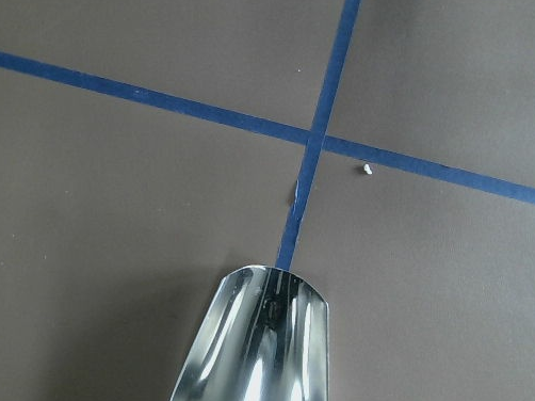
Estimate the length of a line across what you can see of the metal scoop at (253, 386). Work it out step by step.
True size: about 9.7 cm
Edge pixels: (175, 385), (326, 387)
Size in the image = sqrt((326 - 175)^2 + (387 - 385)^2) = 151 px
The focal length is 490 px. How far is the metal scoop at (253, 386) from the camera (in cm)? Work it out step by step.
Distance = focal length * true size / size in the image = 490 * 9.7 / 151 = 31.5 cm
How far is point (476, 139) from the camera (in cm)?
33.2
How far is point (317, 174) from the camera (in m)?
0.332
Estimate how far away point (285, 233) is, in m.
0.334
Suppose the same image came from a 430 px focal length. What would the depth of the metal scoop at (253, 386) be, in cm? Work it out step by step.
Distance = focal length * true size / size in the image = 430 * 9.7 / 151 = 27.6 cm
